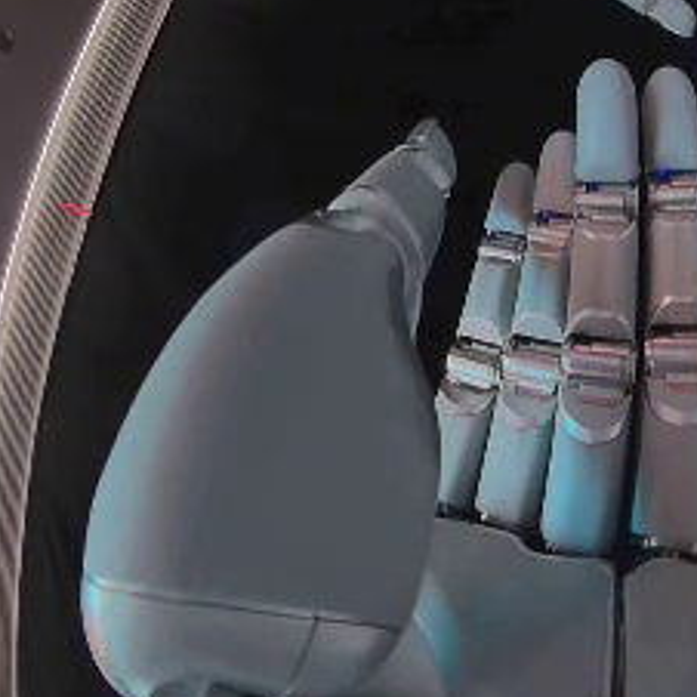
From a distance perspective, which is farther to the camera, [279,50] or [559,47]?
[279,50]

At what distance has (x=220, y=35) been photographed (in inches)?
34.83

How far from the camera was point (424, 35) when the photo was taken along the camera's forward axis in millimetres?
654

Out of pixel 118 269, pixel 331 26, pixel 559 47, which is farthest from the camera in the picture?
pixel 118 269

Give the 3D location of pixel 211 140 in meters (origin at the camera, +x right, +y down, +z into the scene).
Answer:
(-0.308, -0.355, 0.847)

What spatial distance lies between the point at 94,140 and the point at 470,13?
3.164 feet

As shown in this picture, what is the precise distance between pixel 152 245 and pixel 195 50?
414 millimetres

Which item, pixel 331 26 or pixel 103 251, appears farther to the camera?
pixel 103 251

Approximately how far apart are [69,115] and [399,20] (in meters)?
0.86

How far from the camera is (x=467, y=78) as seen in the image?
2.020 feet

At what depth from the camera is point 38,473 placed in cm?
101.4

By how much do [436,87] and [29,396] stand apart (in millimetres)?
1134

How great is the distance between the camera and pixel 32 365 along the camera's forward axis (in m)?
0.94

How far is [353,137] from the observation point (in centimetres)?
69.6

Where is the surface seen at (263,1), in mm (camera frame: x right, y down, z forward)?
(-215, -640, 834)

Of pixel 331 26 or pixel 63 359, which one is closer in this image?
pixel 331 26

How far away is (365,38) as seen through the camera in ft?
2.32

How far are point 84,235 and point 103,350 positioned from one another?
272 mm

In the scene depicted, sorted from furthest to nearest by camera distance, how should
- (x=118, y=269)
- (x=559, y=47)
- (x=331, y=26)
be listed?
(x=118, y=269), (x=331, y=26), (x=559, y=47)

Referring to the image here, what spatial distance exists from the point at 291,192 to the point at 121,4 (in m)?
0.77

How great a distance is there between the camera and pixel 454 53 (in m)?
0.63

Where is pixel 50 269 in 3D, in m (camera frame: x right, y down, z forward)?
(-0.773, -0.135, 0.932)

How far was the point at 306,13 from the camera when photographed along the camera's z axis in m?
0.77
